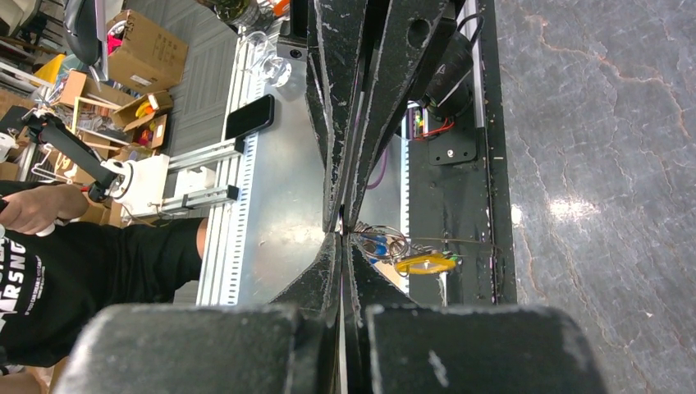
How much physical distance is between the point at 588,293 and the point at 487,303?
10.9 centimetres

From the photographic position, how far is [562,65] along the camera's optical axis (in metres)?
0.47

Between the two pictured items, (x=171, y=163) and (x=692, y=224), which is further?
(x=171, y=163)

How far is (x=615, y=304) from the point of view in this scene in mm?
378

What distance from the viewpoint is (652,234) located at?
0.38m

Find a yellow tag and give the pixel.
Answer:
(423, 263)

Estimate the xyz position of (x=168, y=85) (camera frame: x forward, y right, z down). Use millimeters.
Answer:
(2683, -1358, -854)

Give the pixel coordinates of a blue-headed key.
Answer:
[378,245]

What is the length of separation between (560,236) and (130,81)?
303.3cm

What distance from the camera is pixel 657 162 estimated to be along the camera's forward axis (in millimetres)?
388

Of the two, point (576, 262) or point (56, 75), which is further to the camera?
point (56, 75)

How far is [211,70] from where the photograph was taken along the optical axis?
96.48 inches

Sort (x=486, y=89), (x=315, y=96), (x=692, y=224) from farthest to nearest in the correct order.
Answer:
(x=486, y=89) → (x=692, y=224) → (x=315, y=96)

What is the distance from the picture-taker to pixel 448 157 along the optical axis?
513 mm

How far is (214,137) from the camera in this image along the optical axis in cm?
219.5

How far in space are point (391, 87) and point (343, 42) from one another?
2.2 centimetres

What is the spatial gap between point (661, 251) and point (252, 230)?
620 millimetres

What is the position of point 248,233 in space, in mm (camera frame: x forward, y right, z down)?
(711, -197, 72)

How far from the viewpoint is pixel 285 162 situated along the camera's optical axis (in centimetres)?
70.4
